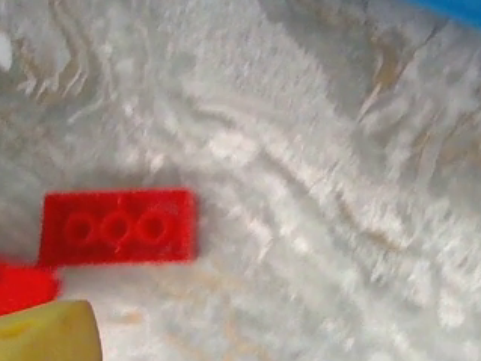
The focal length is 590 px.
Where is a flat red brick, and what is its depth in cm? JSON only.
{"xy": [119, 227], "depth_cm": 25.6}
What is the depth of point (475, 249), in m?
0.27
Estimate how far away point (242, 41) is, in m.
0.30
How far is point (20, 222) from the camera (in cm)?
27.6
